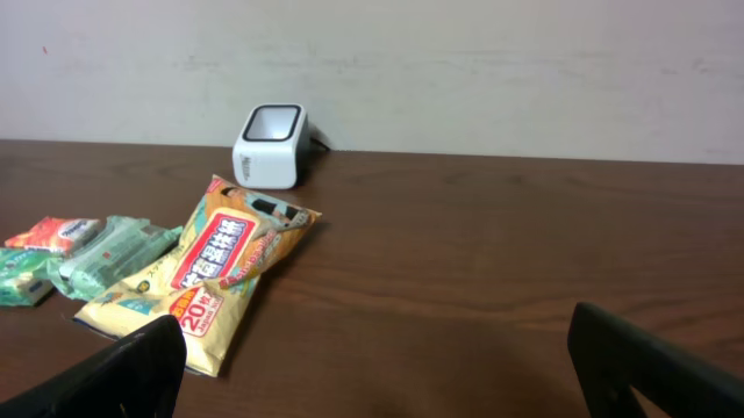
**Question:** With the camera held level facing south, which way from centre lies the teal pack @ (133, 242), west or east?
**Answer:** east

**Question:** Coming at the teal pack from the side nearest the gripper: is that from the right or left in the image?
**Answer:** right

**Question:** Would the part of the snack bag @ (244, 230) be in the half of this photo touching the neighbouring image if the neighbour went on the left?
**Answer:** yes

